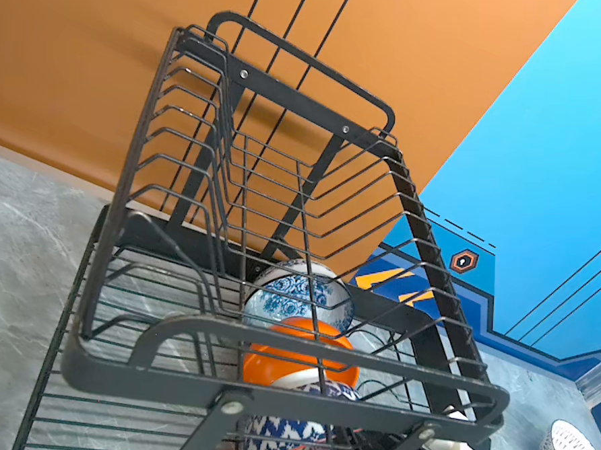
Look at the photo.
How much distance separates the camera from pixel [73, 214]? about 51.9 centimetres
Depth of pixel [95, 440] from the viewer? about 37.9 centimetres
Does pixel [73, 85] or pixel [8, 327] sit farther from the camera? pixel [73, 85]
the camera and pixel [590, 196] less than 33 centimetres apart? no
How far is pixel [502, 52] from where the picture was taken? about 47.7 centimetres
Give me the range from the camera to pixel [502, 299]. about 71.4 centimetres
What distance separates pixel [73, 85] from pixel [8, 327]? about 24.0 centimetres
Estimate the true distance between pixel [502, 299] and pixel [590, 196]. about 21.5 centimetres
